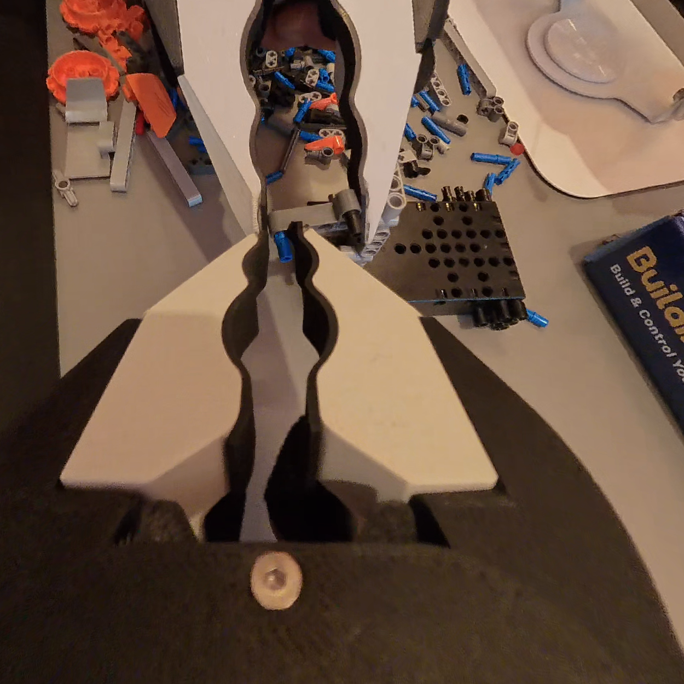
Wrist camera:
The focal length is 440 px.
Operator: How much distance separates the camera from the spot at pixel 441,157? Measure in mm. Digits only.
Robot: 275
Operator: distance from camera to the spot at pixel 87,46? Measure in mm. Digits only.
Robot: 225
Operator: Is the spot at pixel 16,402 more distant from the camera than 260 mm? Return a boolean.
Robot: False
